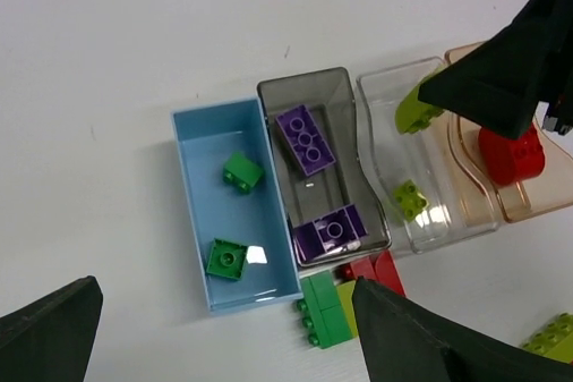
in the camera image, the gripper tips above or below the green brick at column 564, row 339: Above
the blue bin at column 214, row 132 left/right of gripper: Left
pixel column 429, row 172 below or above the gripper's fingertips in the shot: Above
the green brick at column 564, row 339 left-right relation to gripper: Right
